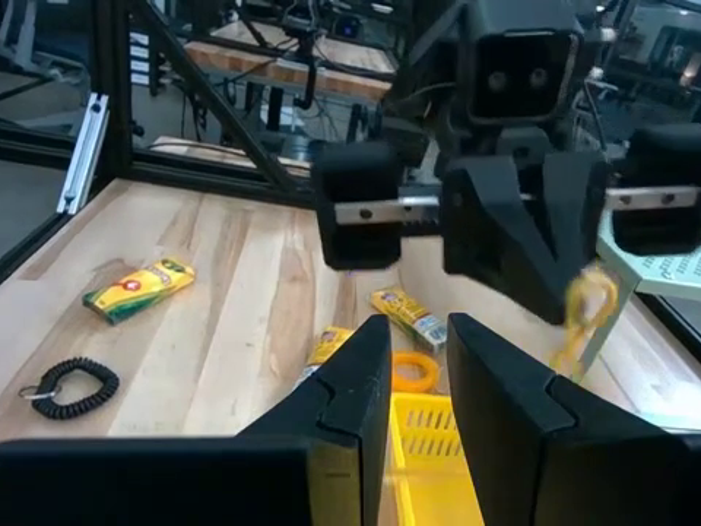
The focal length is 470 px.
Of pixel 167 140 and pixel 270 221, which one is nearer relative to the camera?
pixel 270 221

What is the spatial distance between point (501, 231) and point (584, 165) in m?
0.048

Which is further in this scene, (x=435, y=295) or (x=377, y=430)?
(x=435, y=295)

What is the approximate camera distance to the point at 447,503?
31.9cm

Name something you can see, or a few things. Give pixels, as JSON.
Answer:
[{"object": "yellow rubber band", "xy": [587, 314]}]

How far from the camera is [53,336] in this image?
390 millimetres

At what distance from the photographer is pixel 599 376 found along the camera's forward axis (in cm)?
47.2

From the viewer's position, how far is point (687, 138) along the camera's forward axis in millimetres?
193

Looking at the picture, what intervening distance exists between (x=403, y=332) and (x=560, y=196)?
30.2 centimetres

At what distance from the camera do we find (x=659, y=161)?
200 millimetres

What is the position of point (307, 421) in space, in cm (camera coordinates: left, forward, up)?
(0.5, 6.2, -2.0)

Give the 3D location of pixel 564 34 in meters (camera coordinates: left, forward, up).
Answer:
(-0.089, 0.189, 0.095)

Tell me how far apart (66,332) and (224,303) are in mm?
129

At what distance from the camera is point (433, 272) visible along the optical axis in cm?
59.3

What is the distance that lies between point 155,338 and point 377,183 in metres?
0.282

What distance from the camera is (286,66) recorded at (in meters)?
1.611

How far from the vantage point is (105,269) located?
0.478 meters

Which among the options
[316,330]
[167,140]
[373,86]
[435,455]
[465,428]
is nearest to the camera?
[465,428]
